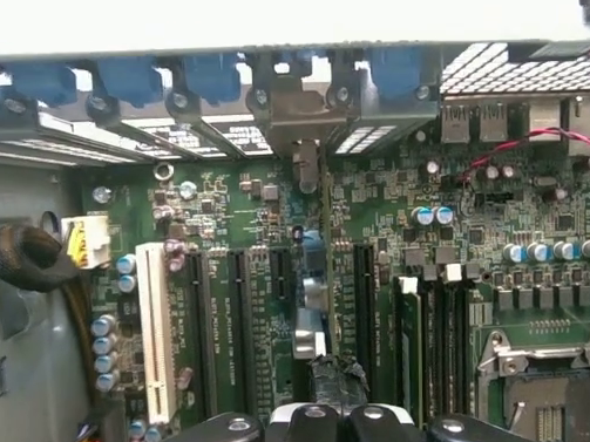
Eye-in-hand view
Operator: I want to know how far the spot at pixel (330, 104) is from the camera. Answer in cm.
Robot: 11.8
Operator: distance camera the spot at pixel (347, 165)
Answer in cm.
Robot: 22.6
Operator: Is the spot at pixel (143, 100) or the spot at pixel (503, 182) the nearer one?
Robot: spot at pixel (143, 100)
Operator: The spot at pixel (280, 271) or the spot at pixel (25, 270): which one is nearer the camera?
Robot: spot at pixel (25, 270)
